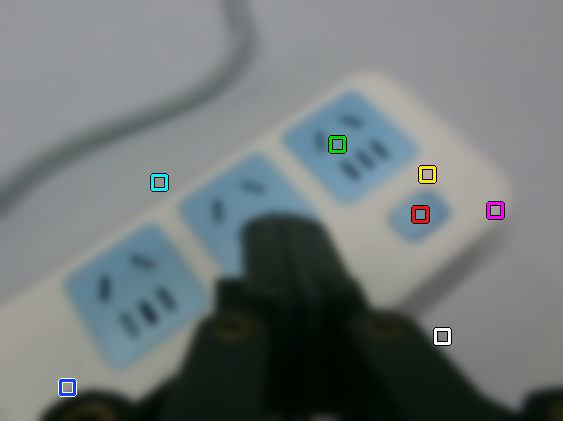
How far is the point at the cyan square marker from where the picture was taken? 187 mm
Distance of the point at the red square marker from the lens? 148 mm
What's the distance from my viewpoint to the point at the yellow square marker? 155 mm
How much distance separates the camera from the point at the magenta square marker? 150 mm
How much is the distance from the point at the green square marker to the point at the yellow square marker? 30 mm
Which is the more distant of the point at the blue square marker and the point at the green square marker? the point at the green square marker
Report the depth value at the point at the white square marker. 162 mm
